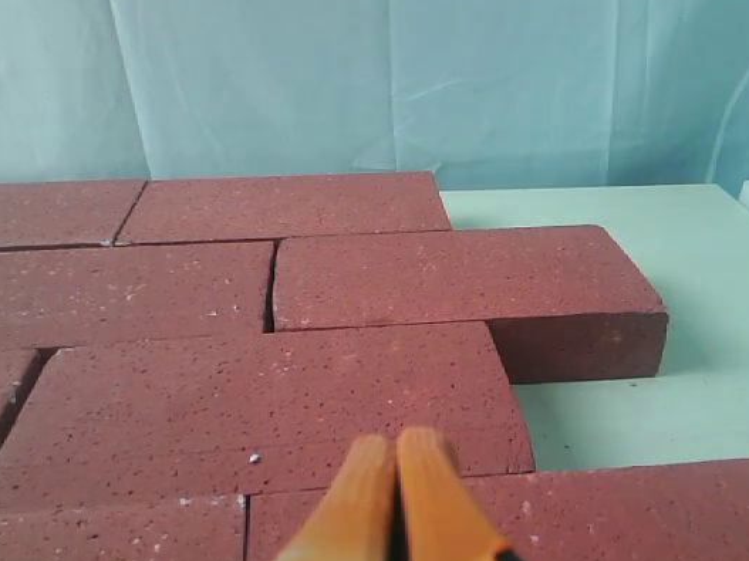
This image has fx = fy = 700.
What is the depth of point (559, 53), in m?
0.657
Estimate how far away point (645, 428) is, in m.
0.404
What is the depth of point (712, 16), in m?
0.644
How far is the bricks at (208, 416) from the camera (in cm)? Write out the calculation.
Real size ≈ 23.6 cm
Opposite edges: (11, 432), (511, 393)
Apparent size = √((511 − 11)² + (432 − 393)²) = 502 px
Distance = focal length × real size / apparent size = 700 × 23.6 / 502 = 32.9 cm
